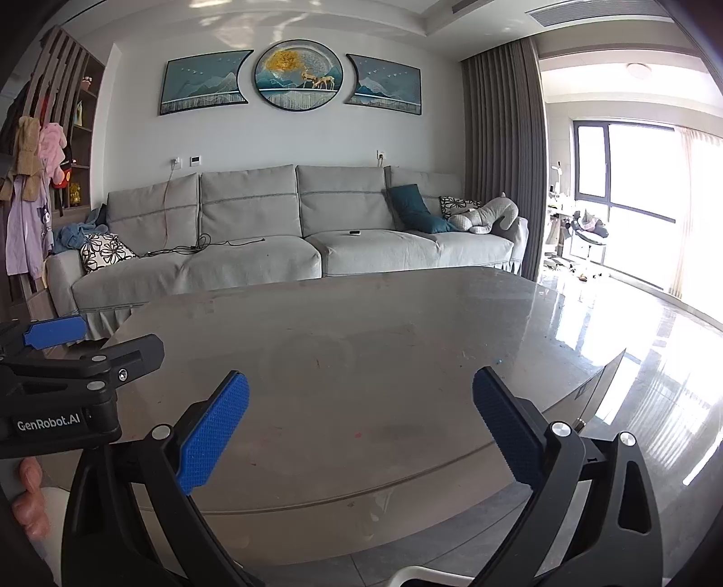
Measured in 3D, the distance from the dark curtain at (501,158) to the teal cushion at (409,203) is 1.12 m.
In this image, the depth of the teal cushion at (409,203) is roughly 2.03 m.
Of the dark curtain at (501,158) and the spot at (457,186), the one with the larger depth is the spot at (457,186).
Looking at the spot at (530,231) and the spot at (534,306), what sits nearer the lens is the spot at (534,306).
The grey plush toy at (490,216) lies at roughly 1.96 m from the camera.
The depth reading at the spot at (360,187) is 2.03 m.
